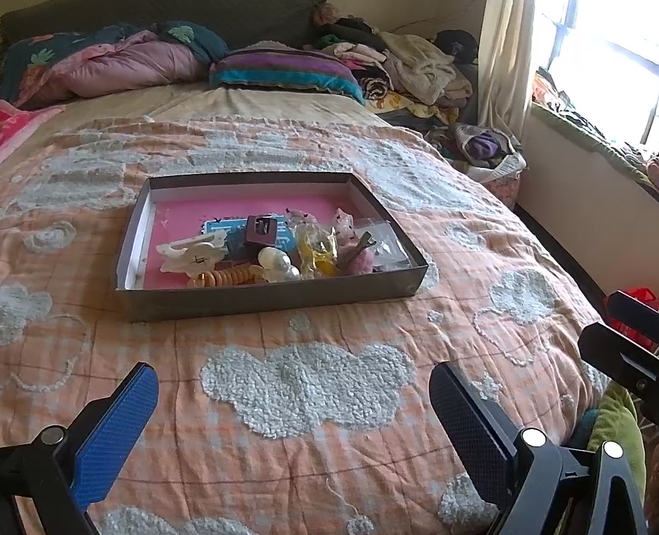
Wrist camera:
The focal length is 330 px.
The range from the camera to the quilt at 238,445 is 20.3cm.
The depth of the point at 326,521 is 18.0cm.
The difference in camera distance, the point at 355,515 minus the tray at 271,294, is -9.8cm.
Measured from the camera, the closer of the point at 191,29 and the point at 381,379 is the point at 381,379.
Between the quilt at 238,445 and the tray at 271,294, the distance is 13.1cm.
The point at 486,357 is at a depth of 30.9cm.
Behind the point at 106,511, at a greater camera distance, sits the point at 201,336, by 12.4cm.
